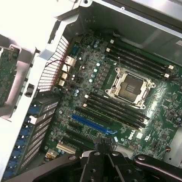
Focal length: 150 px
Order the spot at pixel (22, 157) and the spot at pixel (90, 104) by distance to the camera: which is closest?
Answer: The spot at pixel (22, 157).
I'd like to know the distance between the motherboard seen at (123, 68) and the empty processor socket seen at (129, 86). Roughly is fine. Write numbers in words.
Answer: Two inches.
Taking 30 inches as the threshold, is the motherboard seen at (123, 68) beyond it from the camera? Write 1 for yes and 0 for no.
Answer: 0
